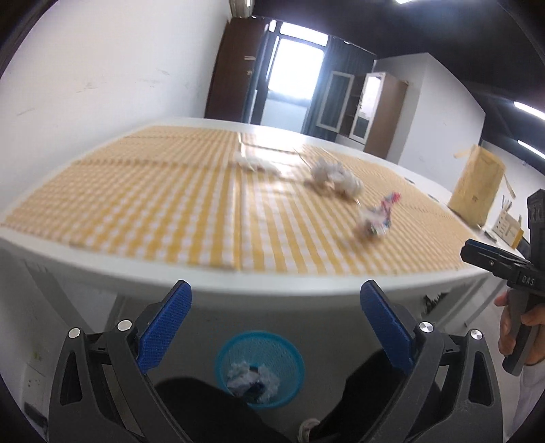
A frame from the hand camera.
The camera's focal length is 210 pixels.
Let me know the depth of the spot at 271,324.
1) 59 centimetres
2) 38 centimetres
3) 90 centimetres
4) 140 centimetres
3
From where this photo was taken, how far away is the spot at 213,289?
1) 27 centimetres
2) 16 centimetres
2
How far from the camera would you say the spot at 343,117 is?
1) 138 centimetres
2) 401 centimetres
3) 281 centimetres
4) 197 centimetres
3
What's the 3D distance the spot at 213,289 to the spot at 354,110?
1) 331 centimetres
2) 235 centimetres
1
Depth estimate for the spot at 354,110, please.
1) 264 centimetres
2) 121 centimetres
3) 577 centimetres
1
Can you tell how far the spot at 103,284 is from the camera?
1) 7 centimetres
2) 14 centimetres
2
What's the range from the camera to the spot at 255,113?
1) 444 centimetres
2) 310 centimetres
2
What is the distance between the camera and the spot at 252,290?
1) 29 centimetres
2) 5 centimetres
3) 9 centimetres
4) 17 centimetres
4
